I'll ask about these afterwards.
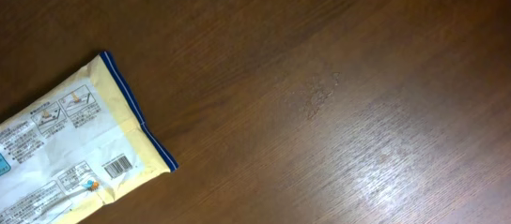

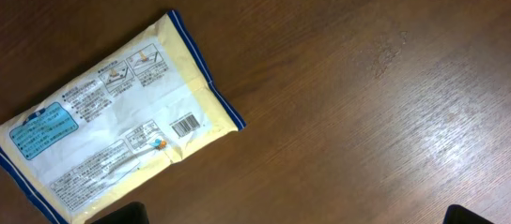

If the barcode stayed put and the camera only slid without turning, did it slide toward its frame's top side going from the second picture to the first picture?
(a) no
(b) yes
b
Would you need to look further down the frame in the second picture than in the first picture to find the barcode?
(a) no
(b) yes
a
